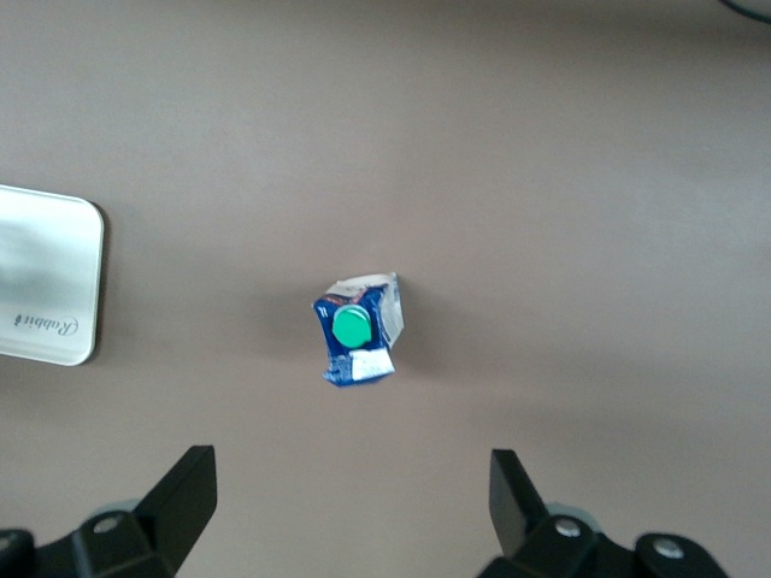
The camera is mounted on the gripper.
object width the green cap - 3 cm
